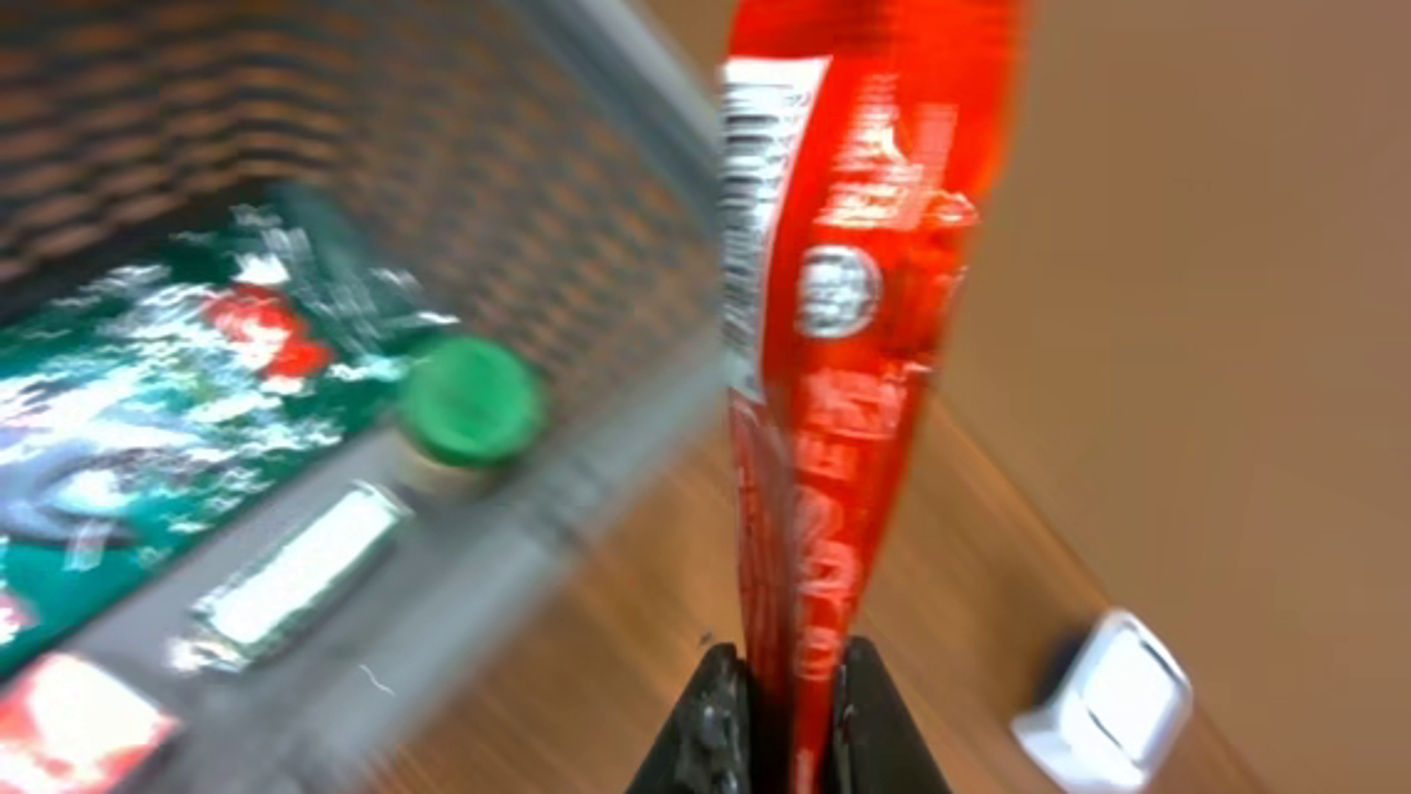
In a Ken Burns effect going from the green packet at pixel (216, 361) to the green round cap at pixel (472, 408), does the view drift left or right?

Right.

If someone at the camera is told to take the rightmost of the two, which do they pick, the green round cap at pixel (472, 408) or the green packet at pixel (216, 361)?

The green round cap.

